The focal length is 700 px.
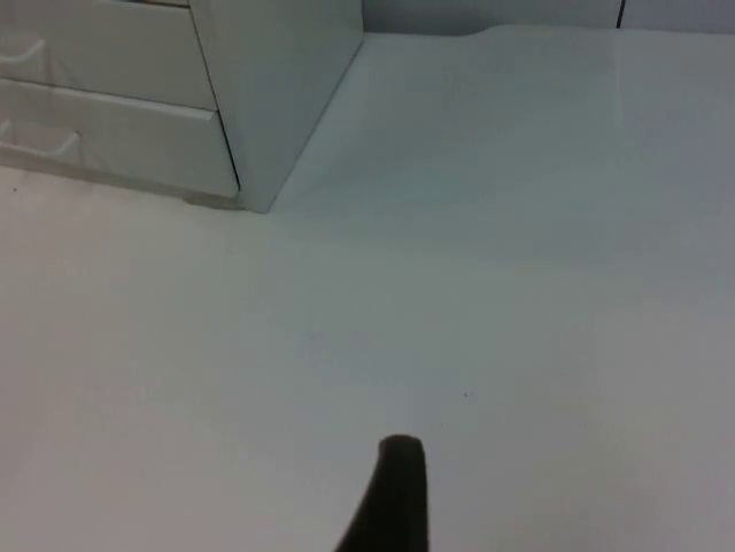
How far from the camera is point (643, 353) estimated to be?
1.498 feet

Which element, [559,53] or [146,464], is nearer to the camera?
[146,464]

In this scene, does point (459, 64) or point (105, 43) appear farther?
point (459, 64)

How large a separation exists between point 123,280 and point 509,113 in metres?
0.357

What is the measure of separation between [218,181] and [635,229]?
1.039 ft

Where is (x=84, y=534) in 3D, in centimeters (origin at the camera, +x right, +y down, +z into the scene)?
(-16.0, 13.5, 40.2)

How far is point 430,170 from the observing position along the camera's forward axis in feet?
1.914

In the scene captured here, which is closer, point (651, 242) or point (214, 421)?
point (214, 421)

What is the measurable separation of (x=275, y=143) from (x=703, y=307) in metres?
0.335

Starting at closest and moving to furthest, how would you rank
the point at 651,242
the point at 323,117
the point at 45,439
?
the point at 45,439
the point at 651,242
the point at 323,117

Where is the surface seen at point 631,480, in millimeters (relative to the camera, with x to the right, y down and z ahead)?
(151, 105, 403)

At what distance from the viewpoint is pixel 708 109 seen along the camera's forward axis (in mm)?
611

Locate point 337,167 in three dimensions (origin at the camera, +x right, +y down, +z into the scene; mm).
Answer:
(-25, -109, 594)

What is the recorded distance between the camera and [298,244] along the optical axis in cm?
53.8

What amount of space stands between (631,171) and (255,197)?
30.1 cm

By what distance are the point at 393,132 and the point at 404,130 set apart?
1.1 centimetres

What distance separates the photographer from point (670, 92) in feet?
2.064

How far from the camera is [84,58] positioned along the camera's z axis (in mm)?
490

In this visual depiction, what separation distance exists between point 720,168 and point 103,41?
0.472 m

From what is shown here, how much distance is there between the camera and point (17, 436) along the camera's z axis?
0.445m

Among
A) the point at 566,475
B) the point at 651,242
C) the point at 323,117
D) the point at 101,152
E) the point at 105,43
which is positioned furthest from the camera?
the point at 323,117

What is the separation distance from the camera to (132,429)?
0.444m

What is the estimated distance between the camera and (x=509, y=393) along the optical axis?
0.444 m
